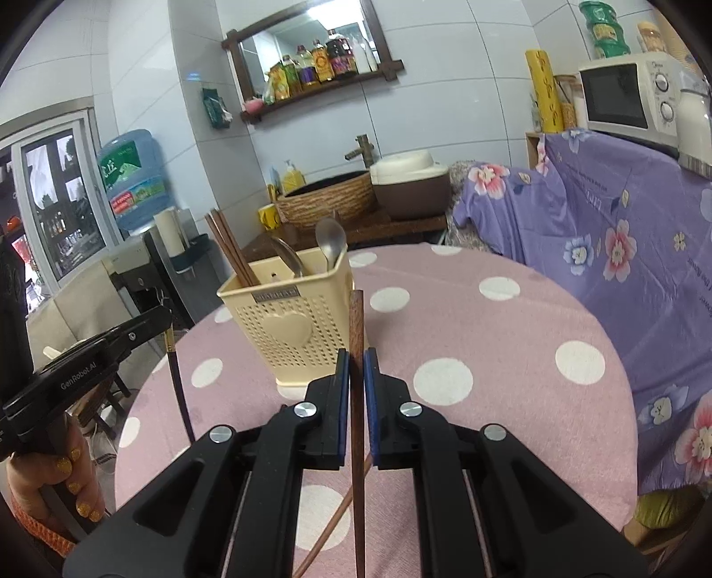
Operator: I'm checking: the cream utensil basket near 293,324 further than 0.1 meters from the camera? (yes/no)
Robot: yes
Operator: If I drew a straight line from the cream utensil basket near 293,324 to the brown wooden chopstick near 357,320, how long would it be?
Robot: around 0.153 meters
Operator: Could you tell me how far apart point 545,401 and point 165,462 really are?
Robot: around 0.473 meters
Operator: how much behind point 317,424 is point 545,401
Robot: around 0.141 meters
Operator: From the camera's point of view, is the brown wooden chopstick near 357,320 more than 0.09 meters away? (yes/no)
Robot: yes
